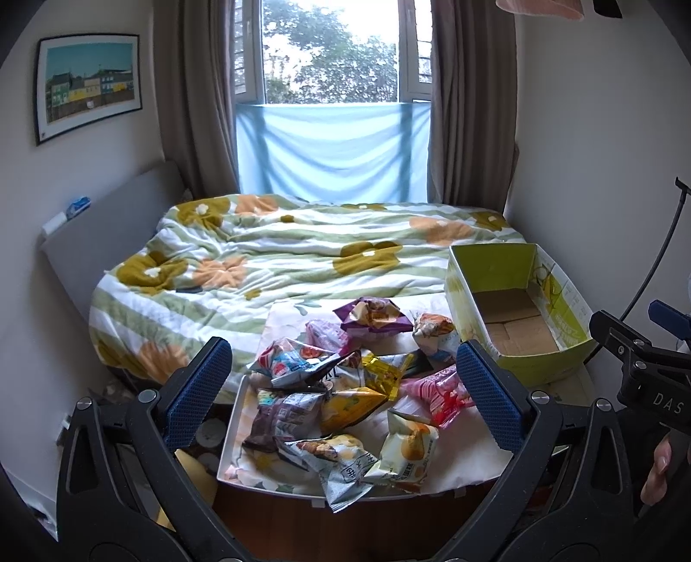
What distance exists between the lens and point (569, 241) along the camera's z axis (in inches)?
35.37

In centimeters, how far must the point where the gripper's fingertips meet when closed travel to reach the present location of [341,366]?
30.8

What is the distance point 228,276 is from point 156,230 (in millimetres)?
575

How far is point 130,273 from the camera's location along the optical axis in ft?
2.86

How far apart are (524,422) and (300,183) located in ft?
5.91

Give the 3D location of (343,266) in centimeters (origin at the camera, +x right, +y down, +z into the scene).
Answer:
(-0.4, 0.3, 109.3)

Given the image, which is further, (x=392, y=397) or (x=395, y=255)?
(x=395, y=255)

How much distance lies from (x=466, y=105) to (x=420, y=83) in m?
0.34

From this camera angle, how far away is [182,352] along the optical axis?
758 mm

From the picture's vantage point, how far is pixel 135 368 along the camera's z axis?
71.3 cm

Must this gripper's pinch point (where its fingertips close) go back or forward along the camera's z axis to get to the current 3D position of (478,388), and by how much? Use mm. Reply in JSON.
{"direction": "back", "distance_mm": 33}

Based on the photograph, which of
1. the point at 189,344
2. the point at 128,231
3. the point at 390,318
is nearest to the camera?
the point at 390,318

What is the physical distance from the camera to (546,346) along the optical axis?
1.500 feet

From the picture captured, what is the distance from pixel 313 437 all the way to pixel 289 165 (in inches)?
64.35

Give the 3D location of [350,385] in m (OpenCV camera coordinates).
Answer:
(0.009, 0.188, 0.390)

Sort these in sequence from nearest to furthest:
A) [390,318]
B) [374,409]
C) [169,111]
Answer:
[374,409]
[390,318]
[169,111]

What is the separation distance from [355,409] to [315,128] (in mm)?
1624

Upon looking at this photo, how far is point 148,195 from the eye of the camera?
3.863 feet

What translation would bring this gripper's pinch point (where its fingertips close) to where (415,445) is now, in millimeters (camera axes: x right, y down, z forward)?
(86, 181, 130)

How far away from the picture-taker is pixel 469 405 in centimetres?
34.0

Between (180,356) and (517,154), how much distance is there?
2.00m

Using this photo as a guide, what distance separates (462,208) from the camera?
1564 mm

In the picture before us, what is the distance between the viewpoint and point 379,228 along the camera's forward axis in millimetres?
1303

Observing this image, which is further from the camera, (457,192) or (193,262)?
(457,192)

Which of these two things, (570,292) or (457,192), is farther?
(457,192)

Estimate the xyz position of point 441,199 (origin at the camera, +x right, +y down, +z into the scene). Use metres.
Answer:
(0.612, -0.419, 1.567)

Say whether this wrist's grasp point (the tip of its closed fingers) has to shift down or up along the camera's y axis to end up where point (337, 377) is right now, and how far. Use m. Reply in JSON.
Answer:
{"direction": "down", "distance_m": 0.139}
